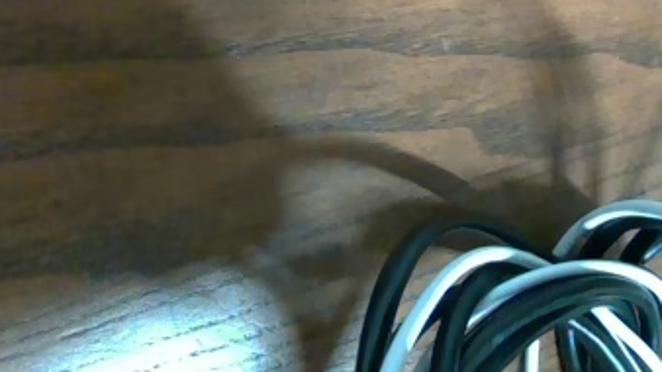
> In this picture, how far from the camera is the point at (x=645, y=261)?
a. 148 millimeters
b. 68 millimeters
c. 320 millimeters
a. 148 millimeters
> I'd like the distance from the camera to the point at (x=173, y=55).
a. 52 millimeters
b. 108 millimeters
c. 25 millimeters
b. 108 millimeters
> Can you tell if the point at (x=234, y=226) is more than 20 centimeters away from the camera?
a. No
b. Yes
a. No
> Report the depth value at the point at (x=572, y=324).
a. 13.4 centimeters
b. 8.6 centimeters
a. 13.4 centimeters
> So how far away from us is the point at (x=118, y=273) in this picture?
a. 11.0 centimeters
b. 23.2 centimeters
a. 11.0 centimeters
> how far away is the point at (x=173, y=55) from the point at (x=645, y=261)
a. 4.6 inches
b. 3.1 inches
a. 4.6 inches
